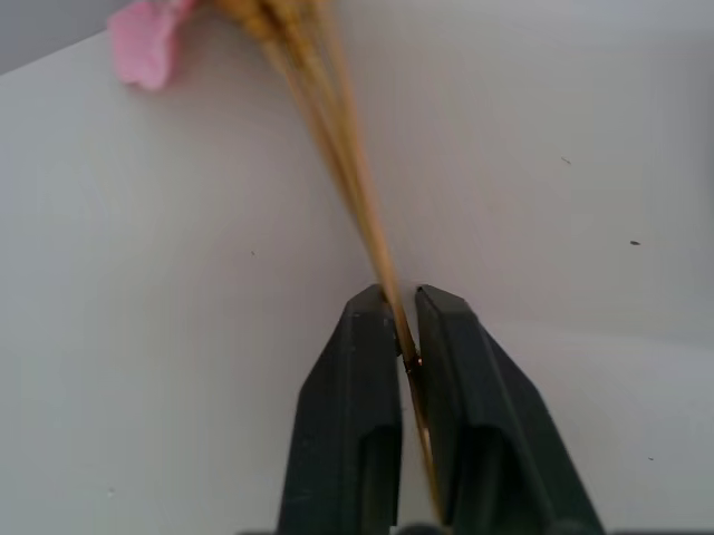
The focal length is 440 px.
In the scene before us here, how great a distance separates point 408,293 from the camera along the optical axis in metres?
0.10

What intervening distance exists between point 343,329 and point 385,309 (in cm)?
1.1

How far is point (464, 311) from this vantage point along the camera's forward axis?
0.08 metres

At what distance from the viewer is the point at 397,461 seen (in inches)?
2.57

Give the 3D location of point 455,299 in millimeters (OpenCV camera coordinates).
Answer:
(19, 6, 87)

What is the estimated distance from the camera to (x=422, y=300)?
88mm

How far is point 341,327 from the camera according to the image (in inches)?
3.04

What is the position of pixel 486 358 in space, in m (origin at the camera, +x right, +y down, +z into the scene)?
(0.021, 0.014, 0.070)

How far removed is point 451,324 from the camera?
7.6 cm

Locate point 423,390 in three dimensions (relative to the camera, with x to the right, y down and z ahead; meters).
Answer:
(0.013, 0.024, 0.088)

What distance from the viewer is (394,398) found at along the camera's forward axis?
0.213 ft

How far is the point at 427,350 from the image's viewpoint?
8.1 centimetres

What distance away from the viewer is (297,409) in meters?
0.07
